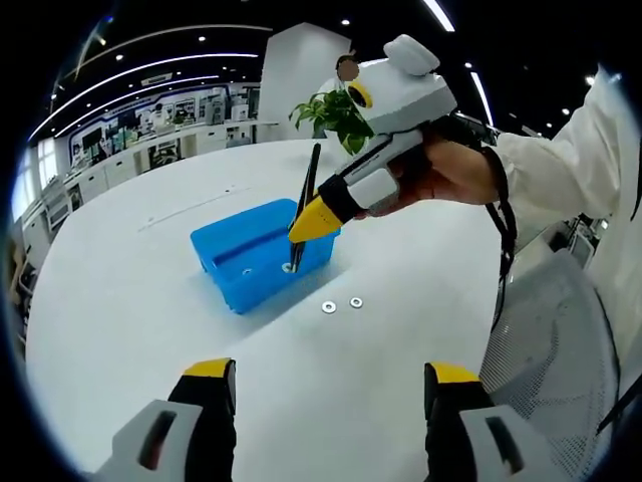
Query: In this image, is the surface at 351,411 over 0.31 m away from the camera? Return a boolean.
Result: false
